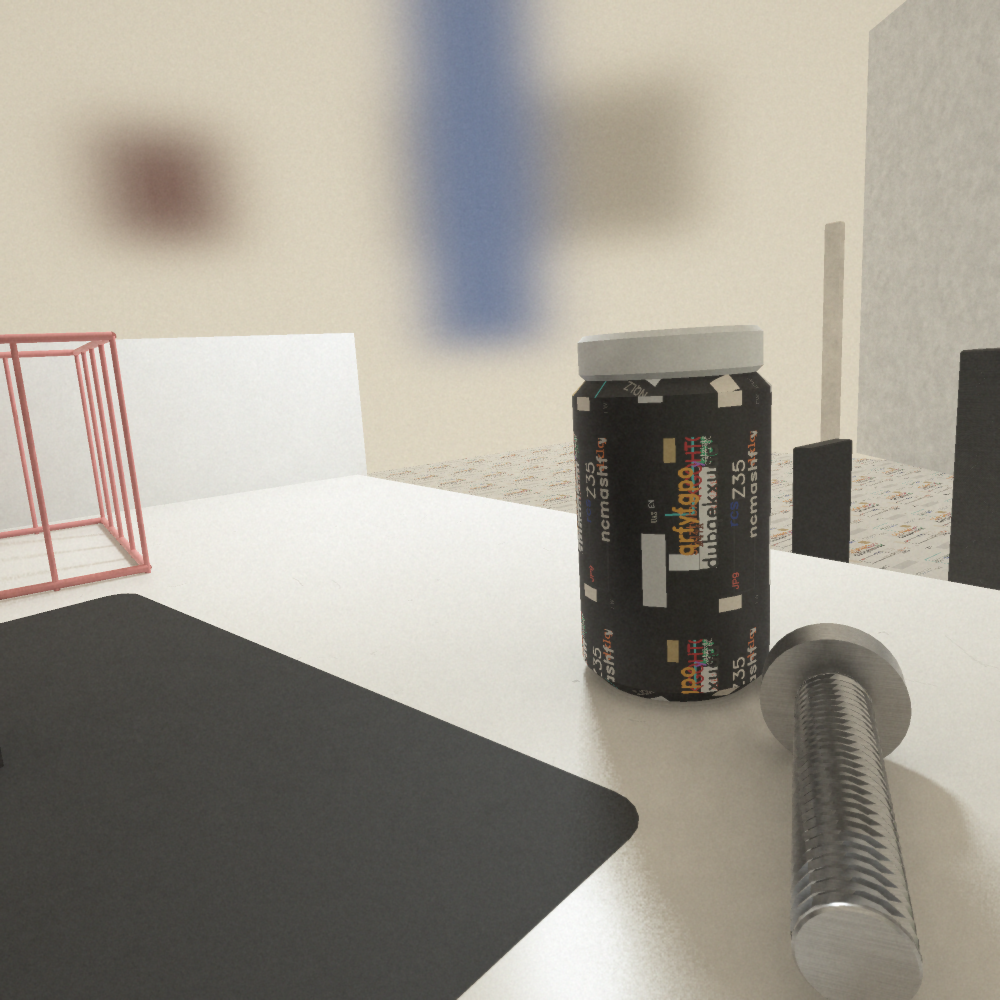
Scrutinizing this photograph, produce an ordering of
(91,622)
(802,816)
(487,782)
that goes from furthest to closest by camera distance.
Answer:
(91,622), (487,782), (802,816)

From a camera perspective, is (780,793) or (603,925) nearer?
(603,925)

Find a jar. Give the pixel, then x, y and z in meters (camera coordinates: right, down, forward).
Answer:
(674,509), at (0.055, 0.003, 0.231)

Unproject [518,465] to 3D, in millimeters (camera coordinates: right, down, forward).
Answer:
(130, -242, 5151)

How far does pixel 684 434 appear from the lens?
22.6cm

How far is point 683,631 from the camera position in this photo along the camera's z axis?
0.781 ft

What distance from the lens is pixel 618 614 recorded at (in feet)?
0.810

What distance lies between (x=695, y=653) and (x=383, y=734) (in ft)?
0.345

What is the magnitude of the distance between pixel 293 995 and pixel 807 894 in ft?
0.319

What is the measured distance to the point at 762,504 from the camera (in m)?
0.241

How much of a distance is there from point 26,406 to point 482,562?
273 mm

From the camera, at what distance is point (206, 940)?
156mm

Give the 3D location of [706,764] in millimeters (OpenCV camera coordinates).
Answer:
(59, 76, 211)

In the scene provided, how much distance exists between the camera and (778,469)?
4.328 meters

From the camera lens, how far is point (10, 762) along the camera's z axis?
0.235 metres

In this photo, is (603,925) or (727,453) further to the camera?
(727,453)

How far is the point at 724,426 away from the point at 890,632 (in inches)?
5.37

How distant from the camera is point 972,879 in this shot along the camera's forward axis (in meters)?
0.160
